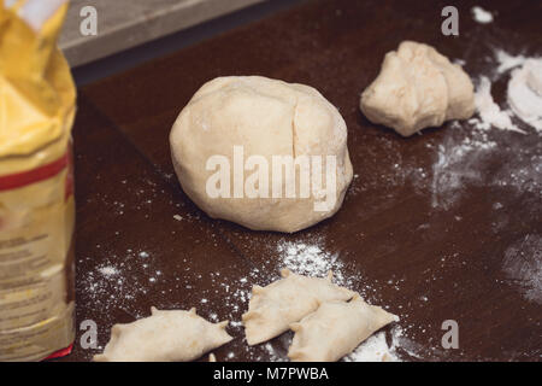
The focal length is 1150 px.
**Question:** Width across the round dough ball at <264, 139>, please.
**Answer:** 6 in

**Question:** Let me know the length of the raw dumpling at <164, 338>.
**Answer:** 4 in

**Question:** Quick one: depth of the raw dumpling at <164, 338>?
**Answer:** 31 in

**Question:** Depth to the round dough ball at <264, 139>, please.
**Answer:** 34 in

